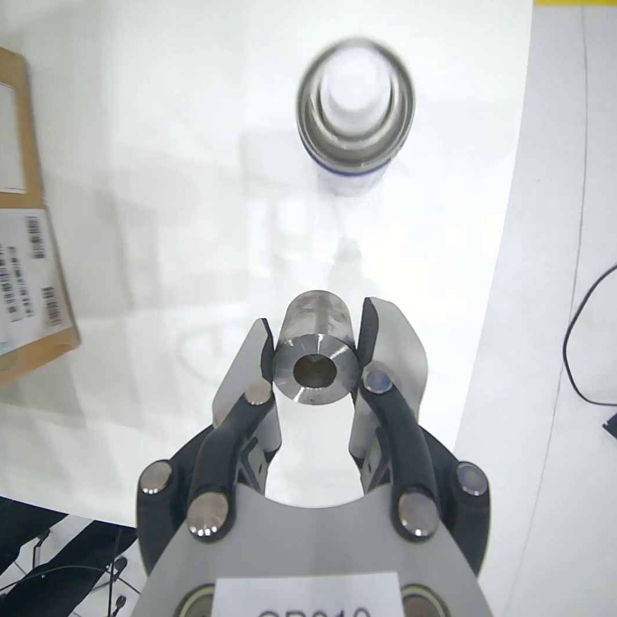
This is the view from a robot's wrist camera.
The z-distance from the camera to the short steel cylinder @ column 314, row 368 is 11cm.
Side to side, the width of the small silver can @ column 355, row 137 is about 4cm.
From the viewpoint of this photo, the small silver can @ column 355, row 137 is 10cm away.
